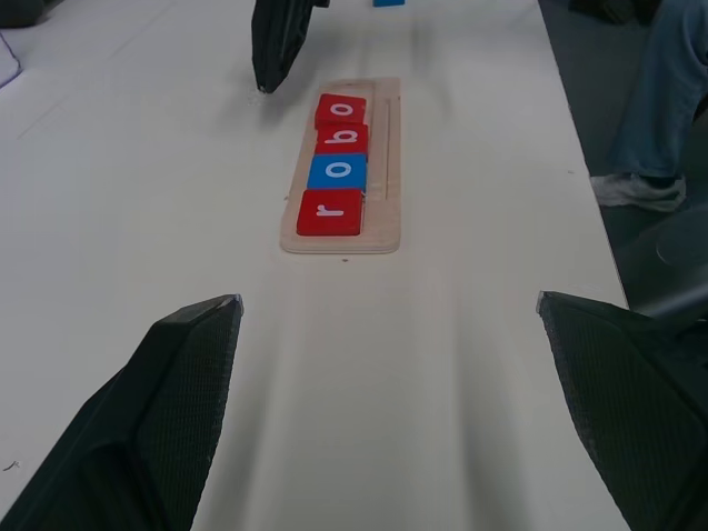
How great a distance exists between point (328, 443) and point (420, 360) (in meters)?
0.048

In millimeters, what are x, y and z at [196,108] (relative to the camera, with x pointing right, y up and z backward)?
(-112, 112, -311)

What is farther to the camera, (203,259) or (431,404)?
(203,259)

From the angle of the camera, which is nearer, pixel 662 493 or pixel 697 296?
pixel 662 493

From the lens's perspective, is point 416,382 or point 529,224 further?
point 529,224

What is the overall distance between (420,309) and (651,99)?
3.361ft

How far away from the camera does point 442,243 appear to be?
21.3 cm

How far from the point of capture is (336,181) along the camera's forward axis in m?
0.236

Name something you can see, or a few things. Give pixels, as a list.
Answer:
- small blue tile (388,2)

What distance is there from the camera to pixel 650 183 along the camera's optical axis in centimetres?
104.0

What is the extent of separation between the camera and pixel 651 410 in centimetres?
6.6

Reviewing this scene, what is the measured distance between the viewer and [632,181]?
1.048 metres

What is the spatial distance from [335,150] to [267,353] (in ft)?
0.426

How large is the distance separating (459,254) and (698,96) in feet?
3.290

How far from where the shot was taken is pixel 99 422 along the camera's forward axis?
0.197 feet

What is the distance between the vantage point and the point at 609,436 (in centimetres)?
7.7

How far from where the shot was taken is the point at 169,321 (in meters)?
0.082

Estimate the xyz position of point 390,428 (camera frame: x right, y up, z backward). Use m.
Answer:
(0.013, -0.059, -0.158)
